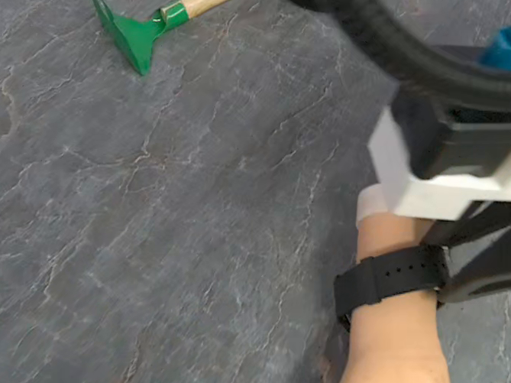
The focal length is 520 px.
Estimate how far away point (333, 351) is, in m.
0.297
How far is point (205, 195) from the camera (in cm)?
34.3
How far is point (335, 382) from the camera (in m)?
0.288
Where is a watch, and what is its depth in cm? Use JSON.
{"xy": [411, 270], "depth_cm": 26.4}
